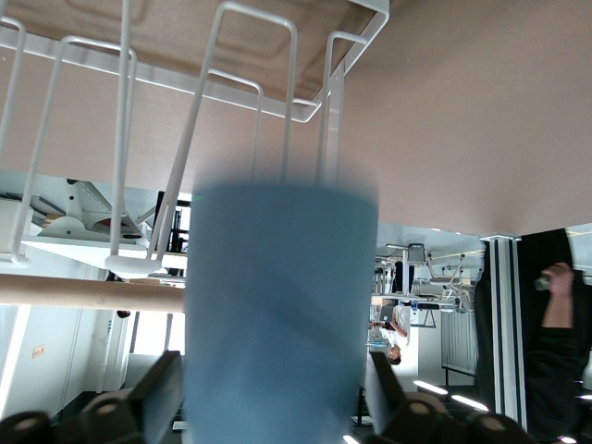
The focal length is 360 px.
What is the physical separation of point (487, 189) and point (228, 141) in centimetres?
33.3

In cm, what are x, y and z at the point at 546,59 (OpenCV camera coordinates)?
(15.6, -10.5, 22.4)

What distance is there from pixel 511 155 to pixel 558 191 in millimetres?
148

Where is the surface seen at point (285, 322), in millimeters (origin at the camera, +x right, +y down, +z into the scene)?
(-4, 28, 106)

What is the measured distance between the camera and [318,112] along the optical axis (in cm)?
29.2

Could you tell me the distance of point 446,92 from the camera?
265mm

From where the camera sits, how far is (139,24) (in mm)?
213

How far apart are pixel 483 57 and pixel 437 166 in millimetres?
184

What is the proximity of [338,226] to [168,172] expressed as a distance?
41.3cm

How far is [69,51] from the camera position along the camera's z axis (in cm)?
24.5

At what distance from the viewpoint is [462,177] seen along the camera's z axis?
429 mm

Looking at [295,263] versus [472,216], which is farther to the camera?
[472,216]

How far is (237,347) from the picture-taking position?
10.6 centimetres

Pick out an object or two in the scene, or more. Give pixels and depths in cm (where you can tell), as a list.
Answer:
- white wire rack [232,75]
- light-blue cup [278,306]: 10.6 cm

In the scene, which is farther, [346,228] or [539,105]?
[539,105]

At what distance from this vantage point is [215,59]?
0.24 metres

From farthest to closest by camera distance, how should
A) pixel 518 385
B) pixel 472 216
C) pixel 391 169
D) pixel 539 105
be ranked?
pixel 518 385, pixel 472 216, pixel 391 169, pixel 539 105

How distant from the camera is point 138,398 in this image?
113mm
